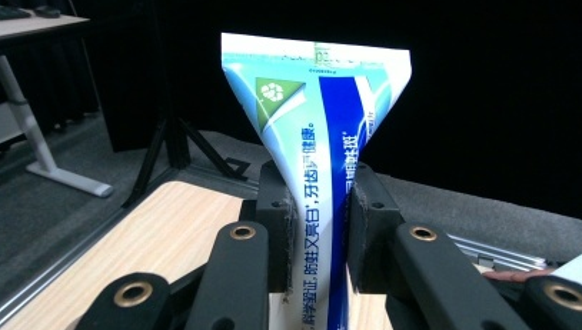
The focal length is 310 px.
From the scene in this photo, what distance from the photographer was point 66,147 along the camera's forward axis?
5.731 feet

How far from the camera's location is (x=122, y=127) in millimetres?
1437

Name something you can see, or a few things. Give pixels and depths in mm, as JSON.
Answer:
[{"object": "tube", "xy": [326, 169], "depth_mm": 87}]

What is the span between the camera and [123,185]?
151.8cm

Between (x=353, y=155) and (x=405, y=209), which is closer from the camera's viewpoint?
(x=353, y=155)

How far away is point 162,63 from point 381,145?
0.96 metres

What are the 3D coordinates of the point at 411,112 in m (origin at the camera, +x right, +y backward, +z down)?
(0.453, -1.176, -0.200)

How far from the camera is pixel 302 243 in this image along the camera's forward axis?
0.09 metres

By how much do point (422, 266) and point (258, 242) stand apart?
0.03 m

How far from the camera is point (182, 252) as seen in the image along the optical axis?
0.41 m

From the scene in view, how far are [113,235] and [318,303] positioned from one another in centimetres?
41.9

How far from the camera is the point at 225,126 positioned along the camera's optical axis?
1501 mm

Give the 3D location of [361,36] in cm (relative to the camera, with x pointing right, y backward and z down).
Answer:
(24.2, -106.9, -44.5)

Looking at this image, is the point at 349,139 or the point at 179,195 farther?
the point at 179,195

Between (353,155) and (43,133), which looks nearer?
(353,155)

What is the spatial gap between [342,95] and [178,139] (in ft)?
5.06

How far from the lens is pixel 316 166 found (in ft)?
0.28

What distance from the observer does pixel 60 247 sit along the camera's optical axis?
46.80 inches
